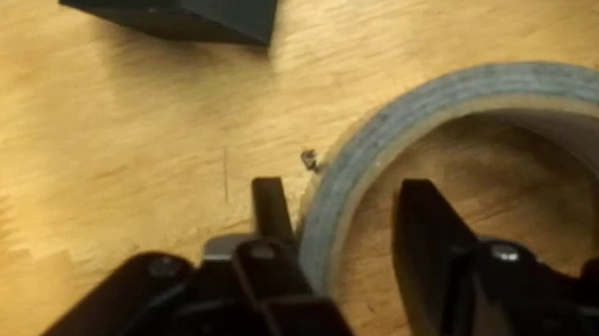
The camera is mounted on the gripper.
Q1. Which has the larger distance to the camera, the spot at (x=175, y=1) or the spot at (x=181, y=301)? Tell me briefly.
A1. The spot at (x=175, y=1) is more distant.

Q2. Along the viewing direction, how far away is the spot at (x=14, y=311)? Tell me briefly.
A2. 7.4 inches or so.

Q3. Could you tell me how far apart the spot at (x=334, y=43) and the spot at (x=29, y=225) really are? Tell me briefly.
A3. 4.0 inches or so.

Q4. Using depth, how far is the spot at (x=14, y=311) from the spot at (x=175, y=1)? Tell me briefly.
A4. I'd say 4.3 inches.

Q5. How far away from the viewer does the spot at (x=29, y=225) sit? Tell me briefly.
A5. Maybe 7.4 inches.

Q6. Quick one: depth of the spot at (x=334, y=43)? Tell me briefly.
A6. Its depth is about 7.3 inches.

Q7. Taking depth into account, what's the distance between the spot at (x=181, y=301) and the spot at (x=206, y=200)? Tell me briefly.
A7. It's about 2.9 inches.

